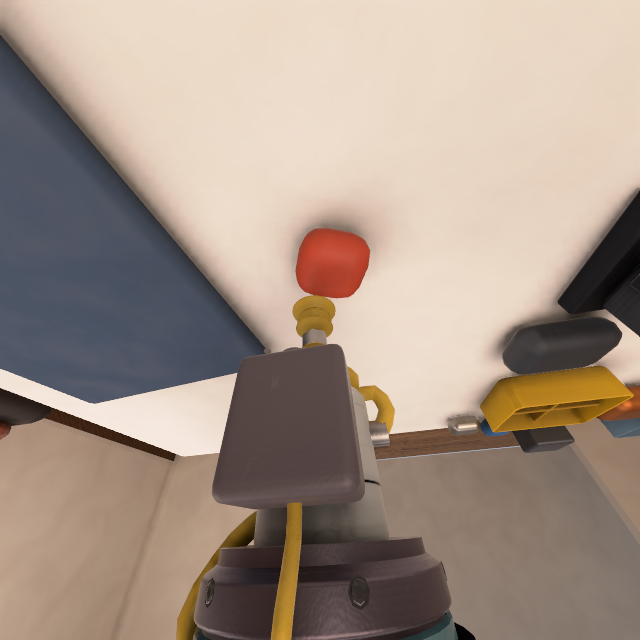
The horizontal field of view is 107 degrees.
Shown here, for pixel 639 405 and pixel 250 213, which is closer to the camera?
pixel 250 213

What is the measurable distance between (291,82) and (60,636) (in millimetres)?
3578

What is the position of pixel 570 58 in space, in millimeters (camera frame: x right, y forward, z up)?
(108, 100, 112)

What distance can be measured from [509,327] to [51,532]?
321.9 cm

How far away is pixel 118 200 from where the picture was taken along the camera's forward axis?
0.119 meters

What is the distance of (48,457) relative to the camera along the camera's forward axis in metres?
1.869

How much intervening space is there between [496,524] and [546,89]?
474.5 centimetres

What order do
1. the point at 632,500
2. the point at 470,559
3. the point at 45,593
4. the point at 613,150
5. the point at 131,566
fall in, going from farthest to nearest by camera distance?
1. the point at 470,559
2. the point at 131,566
3. the point at 632,500
4. the point at 45,593
5. the point at 613,150

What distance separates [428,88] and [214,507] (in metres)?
3.528

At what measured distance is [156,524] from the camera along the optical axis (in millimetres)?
2596

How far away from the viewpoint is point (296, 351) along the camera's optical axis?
2.66 inches

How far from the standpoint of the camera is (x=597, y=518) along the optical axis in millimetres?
2997

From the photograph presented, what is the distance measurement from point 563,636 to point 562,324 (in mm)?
4723

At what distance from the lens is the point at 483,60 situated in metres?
0.100

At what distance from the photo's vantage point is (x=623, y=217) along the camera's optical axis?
5.91 inches

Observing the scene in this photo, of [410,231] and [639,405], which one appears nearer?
[410,231]

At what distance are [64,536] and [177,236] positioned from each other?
3179 millimetres

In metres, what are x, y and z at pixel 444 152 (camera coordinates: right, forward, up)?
(0.066, 0.123, 0.089)

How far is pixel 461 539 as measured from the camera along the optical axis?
3115mm

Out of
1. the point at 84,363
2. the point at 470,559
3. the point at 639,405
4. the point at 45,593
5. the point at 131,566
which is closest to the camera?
the point at 84,363

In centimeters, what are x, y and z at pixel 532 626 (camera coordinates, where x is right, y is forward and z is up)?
(234.4, 257.6, -338.1)

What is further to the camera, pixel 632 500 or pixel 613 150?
pixel 632 500

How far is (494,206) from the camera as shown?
14.6cm
